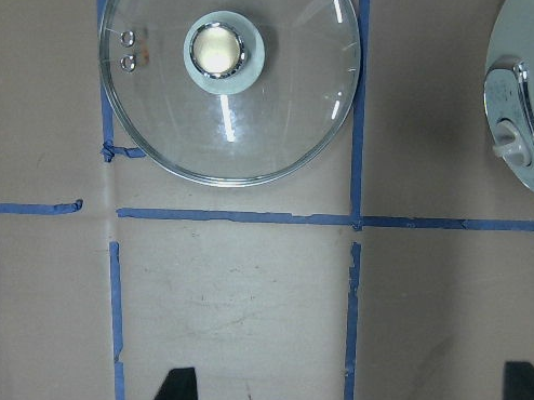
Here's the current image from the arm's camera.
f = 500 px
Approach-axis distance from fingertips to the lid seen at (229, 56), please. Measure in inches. Still 10.0 in.
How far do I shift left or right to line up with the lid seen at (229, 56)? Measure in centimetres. 7.5 cm left or so.
